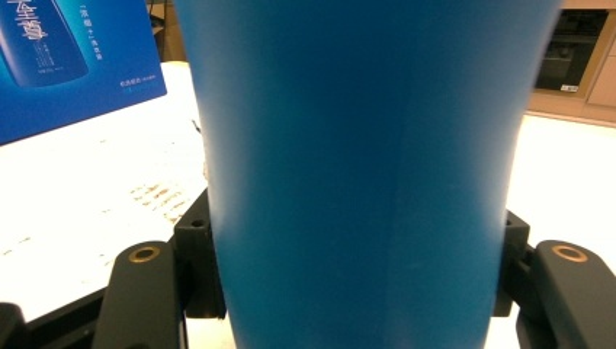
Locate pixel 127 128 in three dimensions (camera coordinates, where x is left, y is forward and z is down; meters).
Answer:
(0.195, 0.340, -0.049)

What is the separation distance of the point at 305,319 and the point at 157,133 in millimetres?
321

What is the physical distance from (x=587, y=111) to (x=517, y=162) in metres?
2.010

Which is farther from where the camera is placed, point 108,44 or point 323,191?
point 108,44

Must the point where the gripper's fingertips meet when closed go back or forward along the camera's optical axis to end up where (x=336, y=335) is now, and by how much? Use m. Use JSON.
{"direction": "back", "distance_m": 0.060}

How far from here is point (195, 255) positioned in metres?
0.075

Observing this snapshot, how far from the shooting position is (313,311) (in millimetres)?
52

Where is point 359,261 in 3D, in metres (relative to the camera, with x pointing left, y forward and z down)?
(-0.008, 0.047, 0.013)

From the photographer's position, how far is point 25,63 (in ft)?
1.016

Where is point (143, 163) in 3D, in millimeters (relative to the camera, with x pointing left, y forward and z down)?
(140, 269, -9)

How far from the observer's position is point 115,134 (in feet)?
1.069

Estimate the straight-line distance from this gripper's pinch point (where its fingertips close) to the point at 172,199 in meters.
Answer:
0.150

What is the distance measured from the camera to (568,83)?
1751 mm

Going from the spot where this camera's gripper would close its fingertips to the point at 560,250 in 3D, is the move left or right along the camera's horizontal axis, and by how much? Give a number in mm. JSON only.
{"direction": "right", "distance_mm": 46}

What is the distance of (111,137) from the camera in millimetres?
321

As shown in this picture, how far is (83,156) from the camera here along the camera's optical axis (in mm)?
287

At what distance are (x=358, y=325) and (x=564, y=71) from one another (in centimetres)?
230.8

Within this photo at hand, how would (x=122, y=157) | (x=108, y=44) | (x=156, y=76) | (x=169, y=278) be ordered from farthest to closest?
1. (x=156, y=76)
2. (x=108, y=44)
3. (x=122, y=157)
4. (x=169, y=278)

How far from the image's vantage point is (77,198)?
0.746 feet

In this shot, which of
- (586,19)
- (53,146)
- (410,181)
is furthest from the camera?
(586,19)

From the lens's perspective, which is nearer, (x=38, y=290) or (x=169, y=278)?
(x=169, y=278)

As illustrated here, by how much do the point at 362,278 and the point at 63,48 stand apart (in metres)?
0.415

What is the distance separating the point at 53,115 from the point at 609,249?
47.9cm

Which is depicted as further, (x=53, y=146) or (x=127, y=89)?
(x=127, y=89)

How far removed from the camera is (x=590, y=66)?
1.653m

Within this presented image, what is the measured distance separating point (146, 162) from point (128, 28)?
208 millimetres

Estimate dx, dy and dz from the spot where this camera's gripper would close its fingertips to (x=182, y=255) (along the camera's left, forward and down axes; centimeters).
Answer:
(3.9, -3.7, 1.3)
